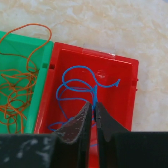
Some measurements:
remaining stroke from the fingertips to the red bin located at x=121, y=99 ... 4.7 cm
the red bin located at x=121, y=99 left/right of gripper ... right
